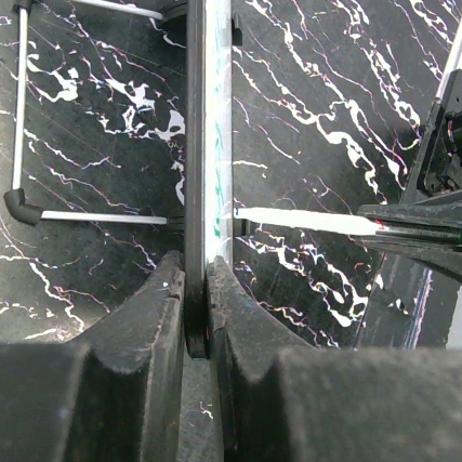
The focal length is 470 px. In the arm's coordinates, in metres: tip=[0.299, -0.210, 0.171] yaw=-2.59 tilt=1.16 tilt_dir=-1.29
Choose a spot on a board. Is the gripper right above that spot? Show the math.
Board: at (206, 105)
Spot straight below the gripper: (55, 282)
Offset right in the picture ≈ -0.010 m, after correcting for the viewing angle (in raw pixels, the point is right of the landing spot)
Offset up in the picture ≈ 0.043 m
Picture right, in the arm's axes = (cos(yaw), sin(yaw)) = (cos(-2.59), sin(-2.59)) = (-0.852, -0.524)
Picture up, in the arm's axes = (-sin(yaw), cos(yaw)) = (0.524, -0.852)
Move = offset right · picture right + offset up · picture up = -0.010 · (-0.852, -0.524) + 0.043 · (0.524, -0.852) = (0.031, -0.031) m
Target = tip + move = (0.299, -0.210) + (0.031, -0.031) = (0.330, -0.241) m
Distance to move = √(0.031² + (-0.031)²) = 0.044 m
Lined up (within 0.02 m)? 0.044 ≥ 0.02, so no
